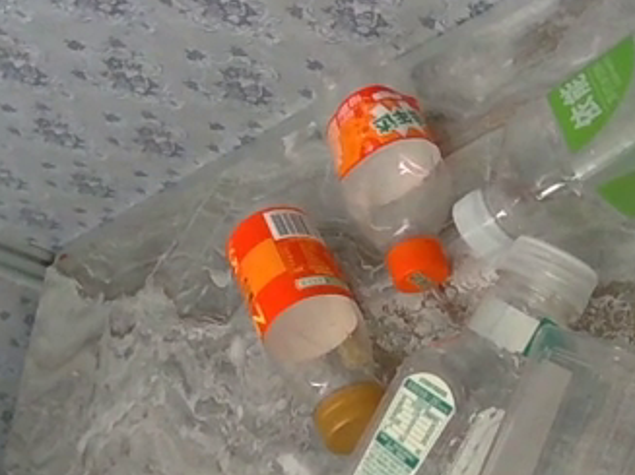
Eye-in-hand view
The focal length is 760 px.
- Depth estimate for the spot at column 245, row 394, please.
- 49.9 centimetres
- Find the depth of the spot at column 420, row 192.
- 40.6 centimetres
- Estimate the camera's range to the spot at column 144, row 204.
- 71.6 centimetres
- What distance separates the spot at column 529, row 204 from the camera?
- 33.1 centimetres
- Please compute the straight-line distance between the spot at column 420, row 192 and the spot at column 529, row 204.
- 8.4 centimetres
- Compare the depth of the spot at column 500, row 216 and the spot at column 210, row 173. Which is farther?
- The spot at column 210, row 173
- Quick check: how far is the spot at column 500, row 216 from the spot at column 305, row 115?
- 25.1 centimetres
- Checking: how far is the spot at column 305, row 115 from my camera right now?
- 56.8 centimetres
